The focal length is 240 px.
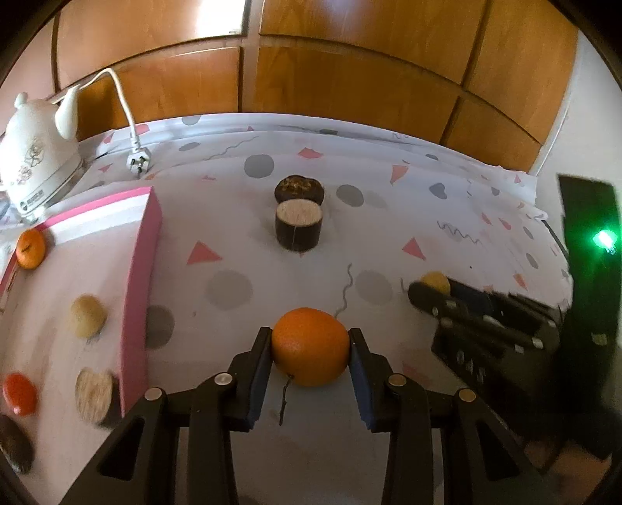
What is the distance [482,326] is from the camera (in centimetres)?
9.6

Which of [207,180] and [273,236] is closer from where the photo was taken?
[273,236]

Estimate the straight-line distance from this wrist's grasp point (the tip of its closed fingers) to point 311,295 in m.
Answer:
0.033

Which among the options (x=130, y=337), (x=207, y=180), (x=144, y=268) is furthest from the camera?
(x=207, y=180)

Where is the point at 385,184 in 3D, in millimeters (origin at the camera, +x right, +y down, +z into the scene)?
(91, -103, 261)

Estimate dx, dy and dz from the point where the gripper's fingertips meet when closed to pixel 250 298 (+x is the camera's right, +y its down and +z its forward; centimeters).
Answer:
(-3.6, -1.7, 1.8)

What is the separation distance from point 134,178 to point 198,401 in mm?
279

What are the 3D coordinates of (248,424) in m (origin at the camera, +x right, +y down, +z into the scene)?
(-0.019, 0.050, 0.064)

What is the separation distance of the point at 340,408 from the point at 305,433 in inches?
0.95

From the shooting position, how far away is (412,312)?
0.163m

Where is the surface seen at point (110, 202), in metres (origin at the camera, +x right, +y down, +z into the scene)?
(-0.171, -0.059, 0.147)

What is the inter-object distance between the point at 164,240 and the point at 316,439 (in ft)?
0.569

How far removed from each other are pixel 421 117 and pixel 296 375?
466mm

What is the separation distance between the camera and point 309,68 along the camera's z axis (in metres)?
0.269

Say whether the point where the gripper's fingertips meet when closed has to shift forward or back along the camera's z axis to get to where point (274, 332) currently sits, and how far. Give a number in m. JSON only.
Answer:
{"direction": "back", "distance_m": 0.021}

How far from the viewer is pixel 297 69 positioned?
0.268 meters

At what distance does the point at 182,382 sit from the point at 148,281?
0.234 ft

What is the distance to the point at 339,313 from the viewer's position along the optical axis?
15.3cm

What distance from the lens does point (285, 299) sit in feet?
0.501

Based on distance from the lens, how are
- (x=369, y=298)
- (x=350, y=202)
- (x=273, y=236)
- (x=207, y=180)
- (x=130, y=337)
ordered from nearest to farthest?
(x=130, y=337) → (x=369, y=298) → (x=273, y=236) → (x=207, y=180) → (x=350, y=202)

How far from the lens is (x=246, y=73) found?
262 millimetres

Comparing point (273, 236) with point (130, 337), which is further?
point (273, 236)

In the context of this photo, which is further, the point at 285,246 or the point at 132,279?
the point at 285,246

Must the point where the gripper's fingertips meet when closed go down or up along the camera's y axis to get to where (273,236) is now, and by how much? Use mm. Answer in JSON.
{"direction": "up", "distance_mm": 62}

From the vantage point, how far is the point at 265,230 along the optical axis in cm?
18.8

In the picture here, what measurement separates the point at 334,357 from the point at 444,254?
17.6 centimetres

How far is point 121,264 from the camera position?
0.461 feet
